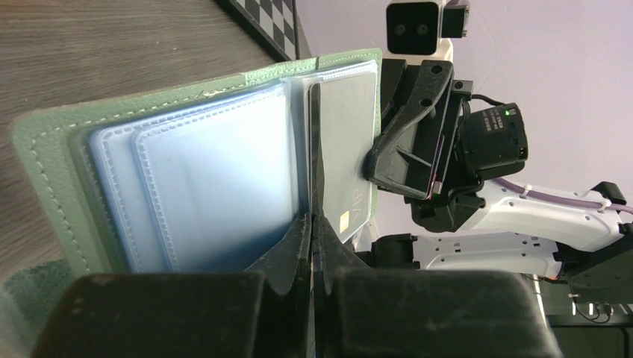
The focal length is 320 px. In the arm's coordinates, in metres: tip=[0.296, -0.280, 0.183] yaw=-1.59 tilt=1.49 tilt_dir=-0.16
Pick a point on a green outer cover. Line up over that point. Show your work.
Green outer cover: pixel (49, 128)
Where the gripper would land: (88, 265)
Error right in the picture ~ -0.100 m
Error up in the picture ~ -0.016 m, after correcting for the viewing angle (in raw pixels, the point is above the landing spot)
Picture right, in the arm's axes = (cos(yaw), sin(yaw)) = (cos(-1.59), sin(-1.59)) = (-0.019, -1.000)
Picture up, in the arm's axes = (-sin(yaw), cos(yaw)) = (1.000, -0.019)
Move = error right * picture right + error up * picture up = -0.100 * (-0.019, -1.000) + (-0.016) * (1.000, -0.019) = (-0.014, 0.100) m
Goal = tip + move = (0.296, -0.280) + (-0.014, 0.100) = (0.282, -0.180) m
Length of the move = sqrt((-0.014)**2 + 0.100**2) = 0.101 m
Lined up already (within 0.02 m)? 0.101 >= 0.02, so no
